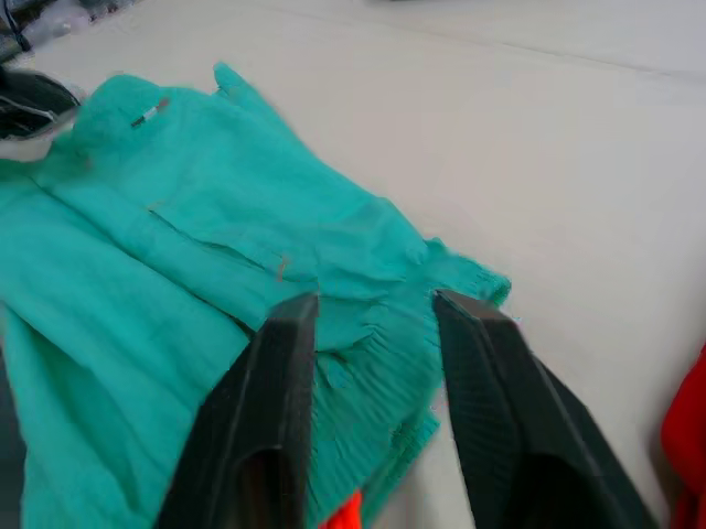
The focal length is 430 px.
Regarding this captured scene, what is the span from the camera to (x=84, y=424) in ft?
0.465

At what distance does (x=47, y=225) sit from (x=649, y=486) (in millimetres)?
284

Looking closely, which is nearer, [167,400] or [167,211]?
[167,400]

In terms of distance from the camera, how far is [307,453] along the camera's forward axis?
7.1cm

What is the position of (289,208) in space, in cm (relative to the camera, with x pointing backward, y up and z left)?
(-21.3, 2.6, 3.1)

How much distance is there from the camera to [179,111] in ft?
1.010

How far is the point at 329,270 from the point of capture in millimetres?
159

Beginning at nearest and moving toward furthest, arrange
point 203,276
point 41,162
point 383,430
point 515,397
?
point 515,397, point 383,430, point 203,276, point 41,162

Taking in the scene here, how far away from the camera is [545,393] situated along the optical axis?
0.207 ft

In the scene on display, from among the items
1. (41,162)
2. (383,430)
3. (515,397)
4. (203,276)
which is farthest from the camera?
(41,162)

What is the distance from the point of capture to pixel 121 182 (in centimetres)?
26.4

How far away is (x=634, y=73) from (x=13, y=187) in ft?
1.305

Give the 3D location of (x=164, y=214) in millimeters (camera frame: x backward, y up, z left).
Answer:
(-226, 25, 99)

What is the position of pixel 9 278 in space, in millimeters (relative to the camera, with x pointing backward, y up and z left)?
(-203, -8, 164)

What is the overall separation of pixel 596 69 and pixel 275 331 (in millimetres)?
289

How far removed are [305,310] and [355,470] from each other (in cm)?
5.1

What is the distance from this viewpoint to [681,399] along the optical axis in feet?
0.426

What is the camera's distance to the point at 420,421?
123mm

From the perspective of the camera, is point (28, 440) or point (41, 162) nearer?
point (28, 440)

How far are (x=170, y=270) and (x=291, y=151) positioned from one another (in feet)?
0.309

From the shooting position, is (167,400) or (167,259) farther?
(167,259)

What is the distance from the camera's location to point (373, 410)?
4.59 inches
